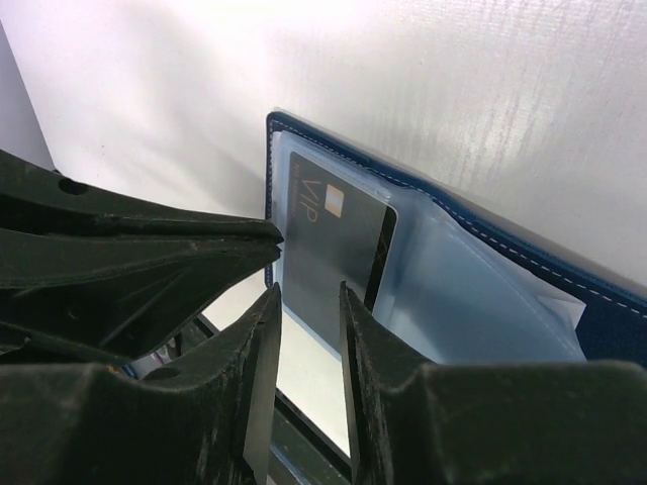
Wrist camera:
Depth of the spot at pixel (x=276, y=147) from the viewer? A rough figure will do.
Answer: Close to 0.17 m.
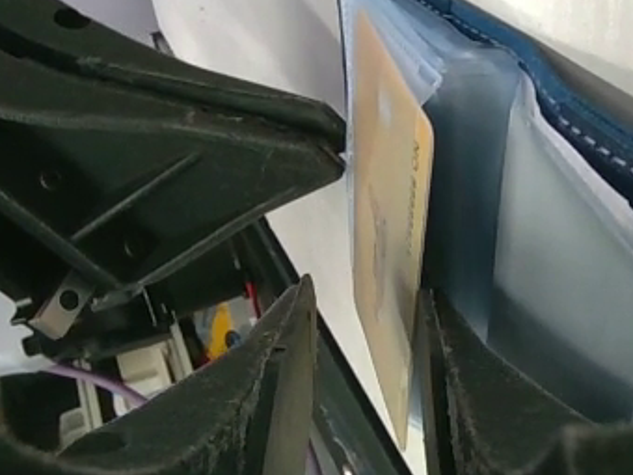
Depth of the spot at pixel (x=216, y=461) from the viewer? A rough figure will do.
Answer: Close to 0.07 m.
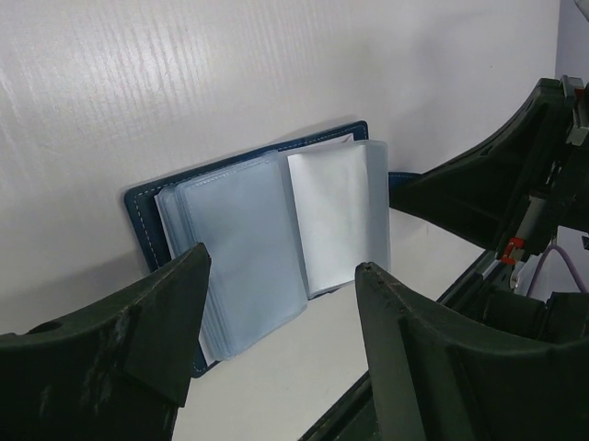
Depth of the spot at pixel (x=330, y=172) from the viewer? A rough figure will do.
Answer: Close to 0.21 m.
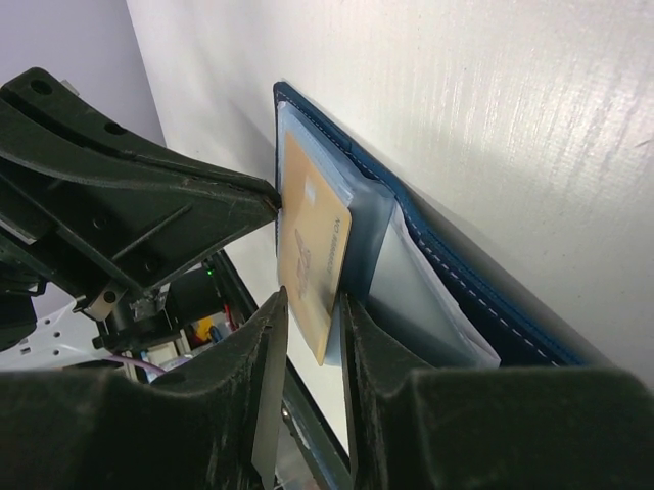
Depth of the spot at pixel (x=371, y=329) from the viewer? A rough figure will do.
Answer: Close to 0.10 m.
